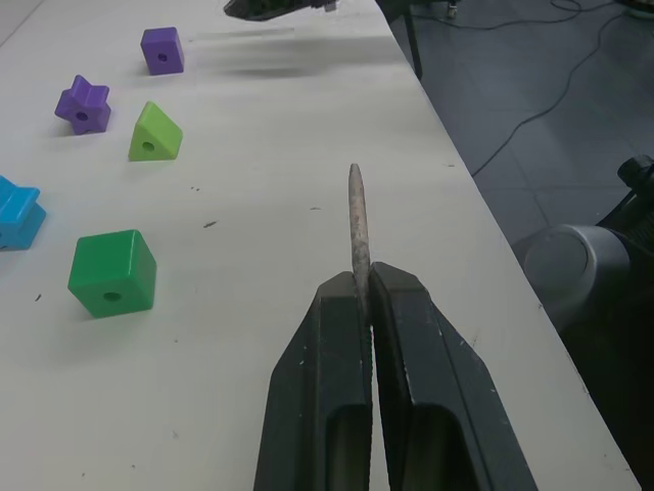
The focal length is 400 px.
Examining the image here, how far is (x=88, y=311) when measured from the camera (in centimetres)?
20.0

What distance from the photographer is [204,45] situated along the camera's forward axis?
394 mm

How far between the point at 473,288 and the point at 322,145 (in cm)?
14.4

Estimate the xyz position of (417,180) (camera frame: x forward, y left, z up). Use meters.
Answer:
(0.257, -0.057, 0.041)

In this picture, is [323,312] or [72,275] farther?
[72,275]

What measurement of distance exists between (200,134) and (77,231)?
109mm

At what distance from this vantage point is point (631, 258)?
1.120 ft

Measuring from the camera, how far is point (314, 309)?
77 millimetres

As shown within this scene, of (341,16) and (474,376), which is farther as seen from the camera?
(341,16)

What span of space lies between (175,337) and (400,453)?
5.94 inches

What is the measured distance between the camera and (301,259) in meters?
0.218

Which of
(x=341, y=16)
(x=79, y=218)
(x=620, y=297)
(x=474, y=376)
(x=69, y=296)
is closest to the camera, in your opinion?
(x=474, y=376)

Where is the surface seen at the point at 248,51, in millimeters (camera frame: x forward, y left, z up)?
(383, 75, 184)

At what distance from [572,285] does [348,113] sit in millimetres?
244

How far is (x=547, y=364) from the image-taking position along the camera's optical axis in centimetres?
17.6

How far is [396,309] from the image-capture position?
0.074 meters

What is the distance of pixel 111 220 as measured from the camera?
242 millimetres
